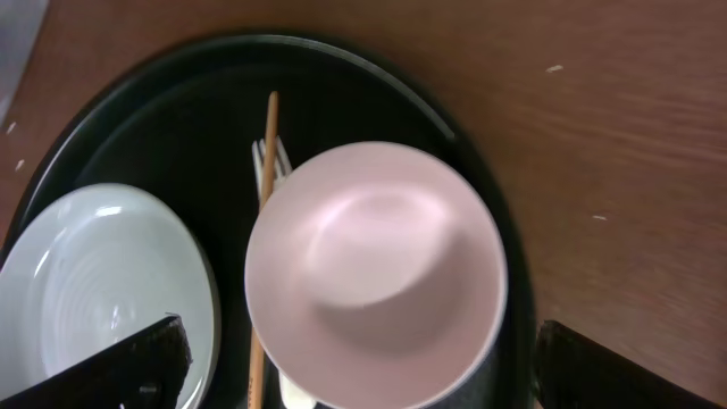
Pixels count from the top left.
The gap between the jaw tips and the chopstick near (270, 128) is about 16.2 centimeters.
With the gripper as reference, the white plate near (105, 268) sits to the left.
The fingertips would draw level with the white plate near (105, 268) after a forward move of 14.8 centimeters.
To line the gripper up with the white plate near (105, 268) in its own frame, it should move 18.6 centimeters left and 8.2 centimeters down.
